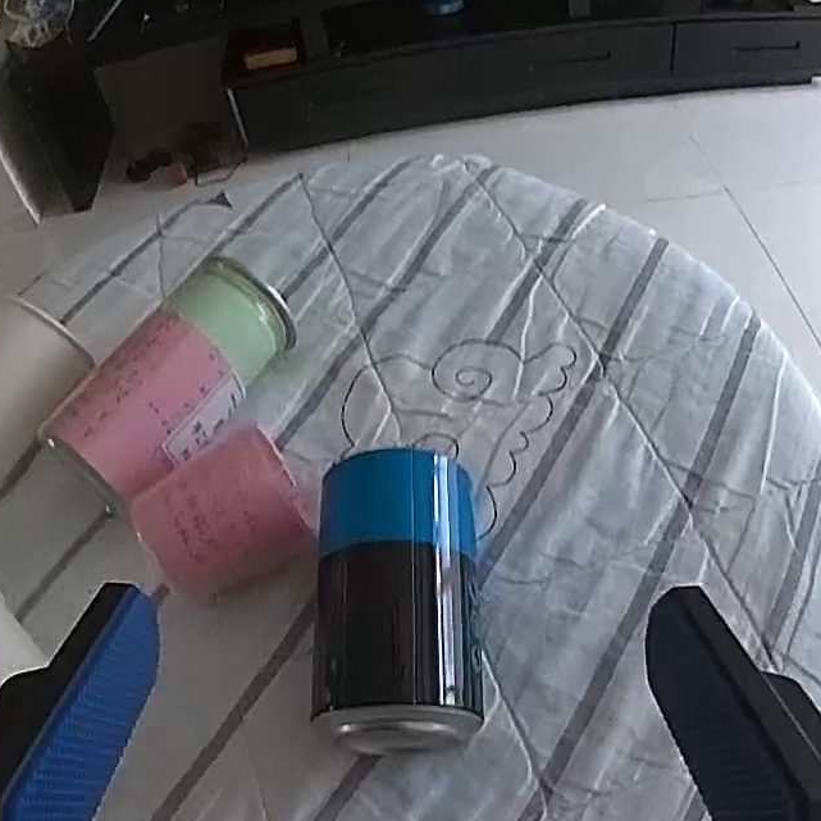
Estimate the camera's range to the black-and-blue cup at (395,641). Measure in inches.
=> 10.7
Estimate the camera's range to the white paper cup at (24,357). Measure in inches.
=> 15.5
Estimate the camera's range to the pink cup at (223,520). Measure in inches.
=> 12.6
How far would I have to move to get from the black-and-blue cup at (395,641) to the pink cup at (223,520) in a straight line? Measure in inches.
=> 3.7
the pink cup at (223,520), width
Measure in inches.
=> 2.7
